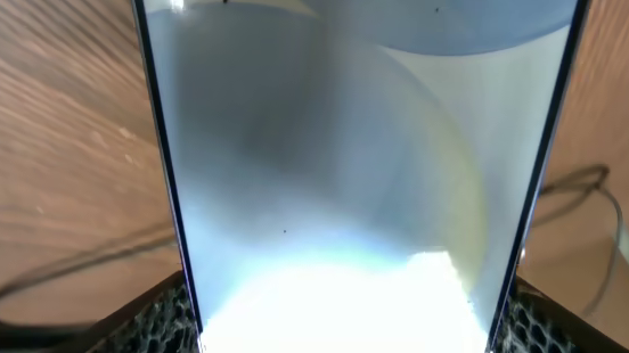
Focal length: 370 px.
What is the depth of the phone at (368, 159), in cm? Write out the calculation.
True span ≈ 7.5 cm
Opposite edges: (163, 159), (545, 159)
Span in pixels = 545 - 163 = 382 px
Distance from the camera = focal length · true span / span in pixels = 370 · 7.5 / 382 = 7.3 cm
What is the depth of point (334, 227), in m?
0.079
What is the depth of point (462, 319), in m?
0.086
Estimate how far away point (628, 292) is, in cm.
80.1
